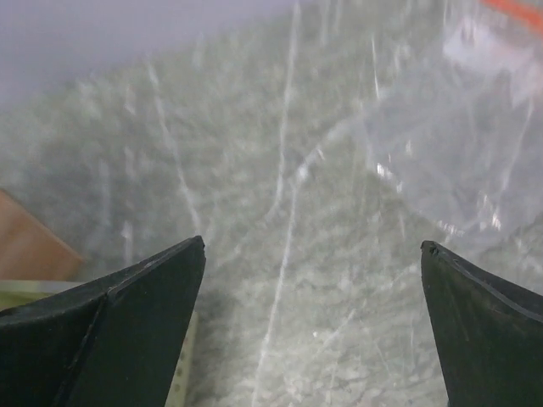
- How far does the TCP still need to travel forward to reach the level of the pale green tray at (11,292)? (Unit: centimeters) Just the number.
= 8.3
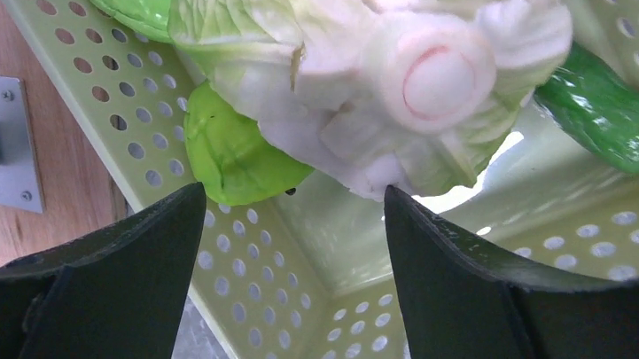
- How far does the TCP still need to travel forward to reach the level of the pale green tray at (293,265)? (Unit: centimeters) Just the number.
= 1.0
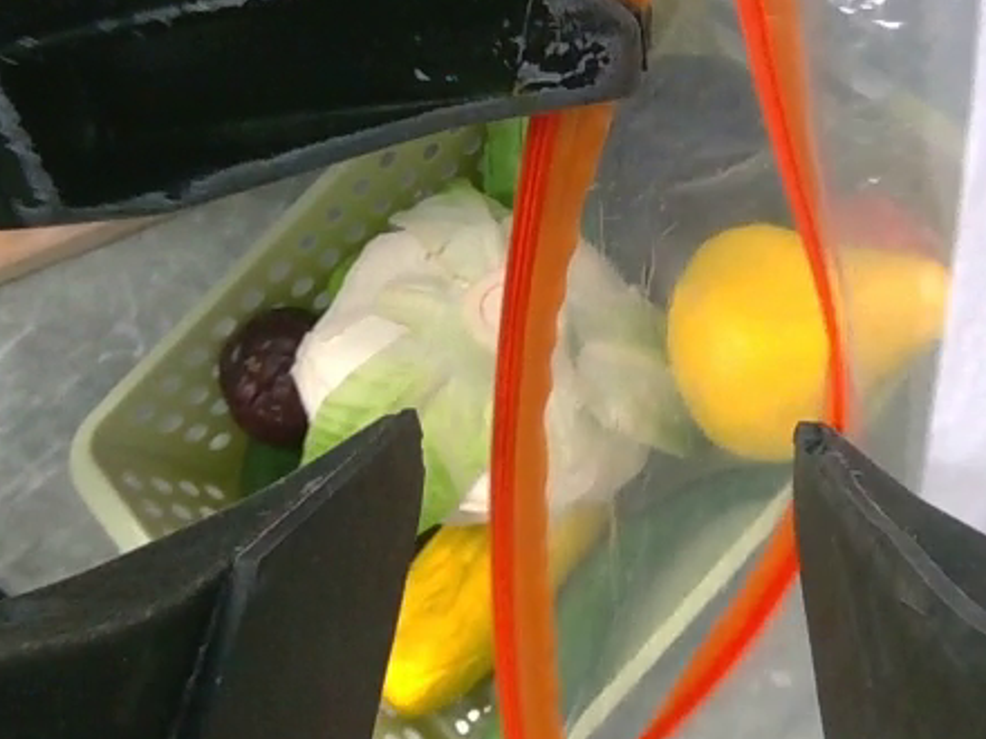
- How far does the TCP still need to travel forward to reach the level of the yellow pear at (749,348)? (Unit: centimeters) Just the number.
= 9.0
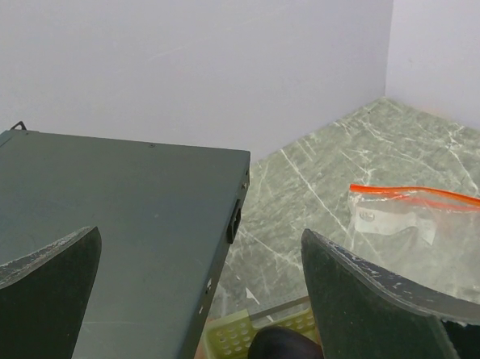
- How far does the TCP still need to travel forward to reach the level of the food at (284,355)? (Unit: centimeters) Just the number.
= 2.9
